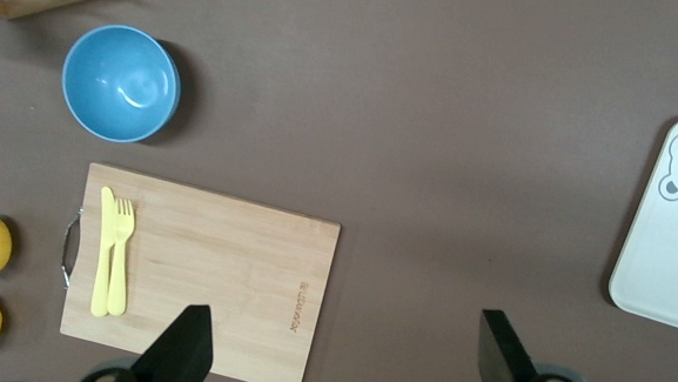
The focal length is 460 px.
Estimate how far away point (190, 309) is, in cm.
14.4
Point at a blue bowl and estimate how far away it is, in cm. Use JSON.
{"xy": [121, 82], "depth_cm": 55.7}
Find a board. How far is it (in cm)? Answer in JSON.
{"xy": [220, 275], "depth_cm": 58.4}
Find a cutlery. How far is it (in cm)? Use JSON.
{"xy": [119, 266], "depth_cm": 57.9}
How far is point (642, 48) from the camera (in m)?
0.56
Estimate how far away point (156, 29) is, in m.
0.57
